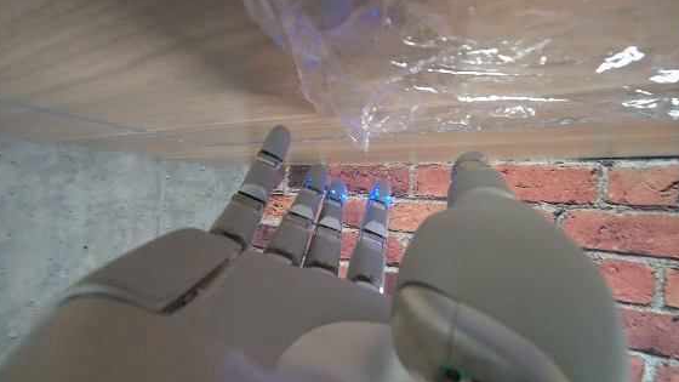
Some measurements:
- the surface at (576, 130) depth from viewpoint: 25.5cm
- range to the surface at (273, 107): 21.5cm
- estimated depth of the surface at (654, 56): 12.3cm
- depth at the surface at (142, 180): 52.2cm
